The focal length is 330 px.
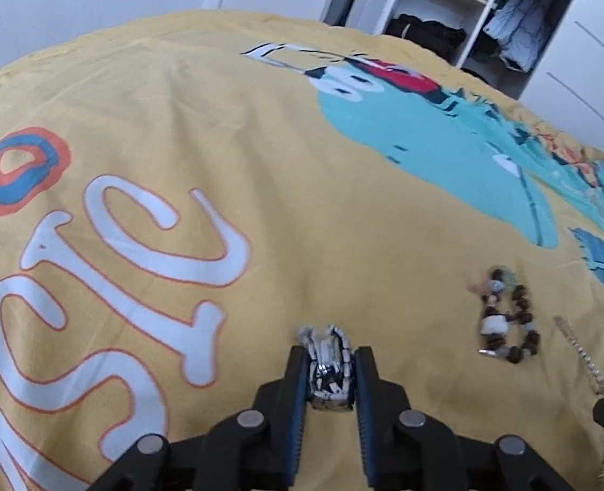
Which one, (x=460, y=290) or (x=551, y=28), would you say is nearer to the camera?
(x=460, y=290)

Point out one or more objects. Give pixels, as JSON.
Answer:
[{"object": "black-and-white bracelet", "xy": [328, 365]}]

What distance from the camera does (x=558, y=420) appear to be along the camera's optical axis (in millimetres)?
137

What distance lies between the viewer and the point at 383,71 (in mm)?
522

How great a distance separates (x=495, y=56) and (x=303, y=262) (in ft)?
4.935

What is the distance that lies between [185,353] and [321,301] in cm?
7.3

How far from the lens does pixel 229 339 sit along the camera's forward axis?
0.135 m

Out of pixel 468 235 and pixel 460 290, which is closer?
pixel 460 290

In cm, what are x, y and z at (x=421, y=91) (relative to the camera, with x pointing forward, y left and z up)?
(48.5, -19.2, 26.2)

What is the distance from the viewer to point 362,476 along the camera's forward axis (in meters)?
0.108

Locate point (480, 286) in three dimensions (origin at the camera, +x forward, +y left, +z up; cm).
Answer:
(19.7, -11.9, -2.6)

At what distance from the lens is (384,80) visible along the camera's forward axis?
0.480 meters

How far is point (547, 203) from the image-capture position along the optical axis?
34.5cm

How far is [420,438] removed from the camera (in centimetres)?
6.5

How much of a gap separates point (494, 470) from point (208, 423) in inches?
3.87

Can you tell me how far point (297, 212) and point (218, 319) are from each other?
0.088 m

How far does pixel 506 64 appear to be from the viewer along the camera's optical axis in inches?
41.49

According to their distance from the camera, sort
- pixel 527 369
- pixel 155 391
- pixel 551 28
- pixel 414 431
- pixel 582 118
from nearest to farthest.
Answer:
pixel 414 431 < pixel 155 391 < pixel 527 369 < pixel 551 28 < pixel 582 118
